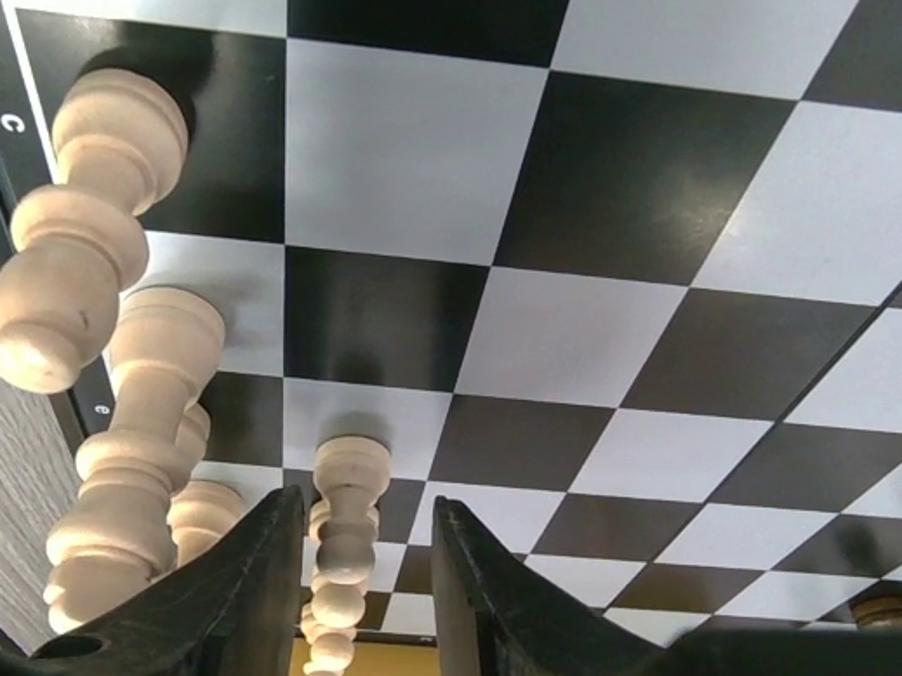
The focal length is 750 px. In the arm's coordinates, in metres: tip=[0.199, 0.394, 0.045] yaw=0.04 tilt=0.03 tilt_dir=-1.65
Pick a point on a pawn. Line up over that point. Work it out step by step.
Pawn: at (887, 612)
Going straight down, the gripper lands at: (362, 504)
Offset right in the image ≈ 0.146 m
Offset up in the image ≈ -0.069 m
Image right, in the arm's axes = (cos(yaw), sin(yaw)) = (cos(0.04), sin(0.04)) = (0.999, 0.040)
Image up, in the arm's axes = (-sin(yaw), cos(yaw)) = (-0.040, 0.999)
Move = offset right · image right + offset up · image up = 0.146 · (0.999, 0.040) + (-0.069) · (-0.040, 0.999) = (0.149, -0.063) m
Goal = tip + move = (0.199, 0.394) + (0.149, -0.063) = (0.348, 0.331) m
Distance to move = √(0.149² + (-0.063)²) = 0.162 m
Already lined up (within 0.02 m)? 0.162 ≥ 0.02, so no
